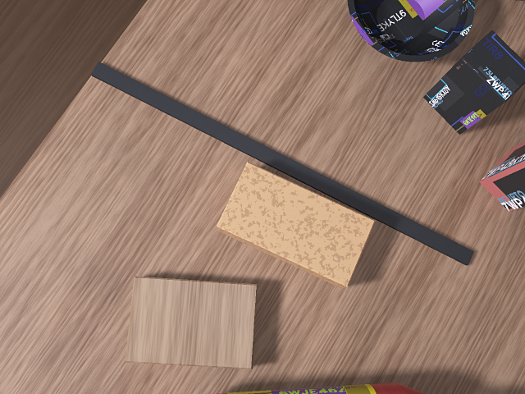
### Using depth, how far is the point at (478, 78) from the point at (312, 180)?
115 millimeters

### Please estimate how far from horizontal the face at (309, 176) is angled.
0°

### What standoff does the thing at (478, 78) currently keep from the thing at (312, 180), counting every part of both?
68 millimeters

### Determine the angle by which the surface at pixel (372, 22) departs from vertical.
50°

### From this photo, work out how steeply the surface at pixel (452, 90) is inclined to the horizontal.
90°

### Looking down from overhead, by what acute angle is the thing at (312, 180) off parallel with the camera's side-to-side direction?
27°

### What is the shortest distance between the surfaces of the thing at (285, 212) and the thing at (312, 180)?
6 millimeters

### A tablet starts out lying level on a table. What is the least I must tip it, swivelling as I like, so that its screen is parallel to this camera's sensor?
11°

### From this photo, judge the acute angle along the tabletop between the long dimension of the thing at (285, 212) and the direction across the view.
25°

